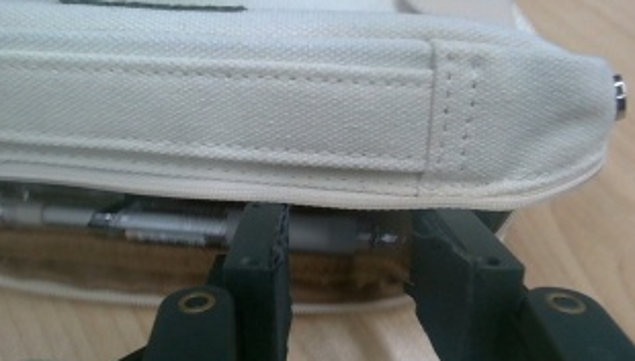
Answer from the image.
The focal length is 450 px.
Operator: Need depth of the case near column 187, row 89 from the camera. Report lengths in centimeters. Tell me briefly.
Robot: Maybe 7.6 centimetres.
Operator: For this image, determine the depth of the spot at pixel column 19, row 85. Report lengths in centimeters. Tell me briefly.
Robot: 7.7 centimetres from the camera.
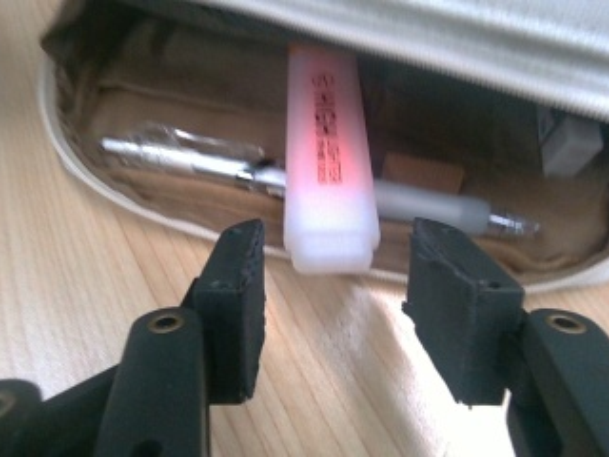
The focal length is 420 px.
Operator: Need depth of the pink highlighter near column 330, row 158 from the camera. Report lengths in centimeters. Tell me briefly.
Robot: Maybe 12.2 centimetres.
Operator: For this image, determine the depth of the spot at pixel column 33, row 197. Report lengths in centimeters. Tell me briefly.
Robot: 15.9 centimetres from the camera.
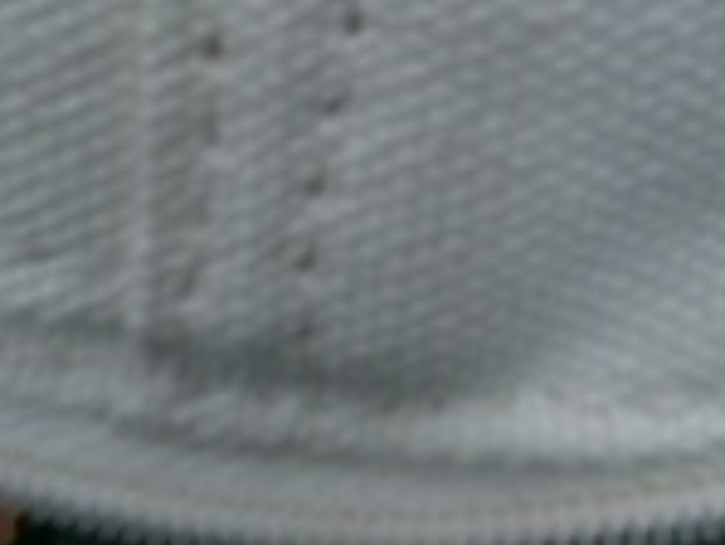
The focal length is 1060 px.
Operator: Need depth of the case near column 245, row 31 from the camera. Report lengths in centimeters. Tell me briefly.
Robot: Maybe 5.5 centimetres.
Operator: For this image, determine the depth of the spot at pixel column 143, row 148. Report lengths in centimeters. Tell me briefly.
Robot: 5.7 centimetres from the camera.
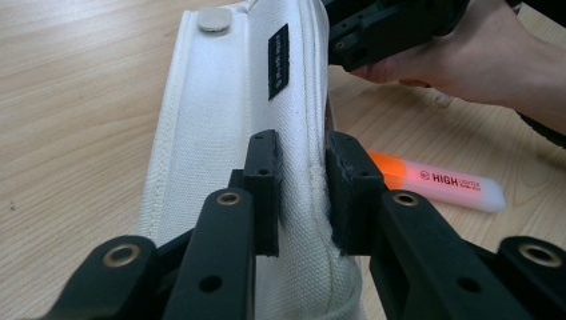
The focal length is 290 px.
Operator: Need depth of the case near column 234, row 120 from the camera. Report lengths in centimeters. Tell me briefly.
Robot: Maybe 18.7 centimetres.
Operator: For this image, determine the depth of the highlighter near column 433, row 182. Report lengths in centimeters. Tell me briefly.
Robot: 20.1 centimetres from the camera.
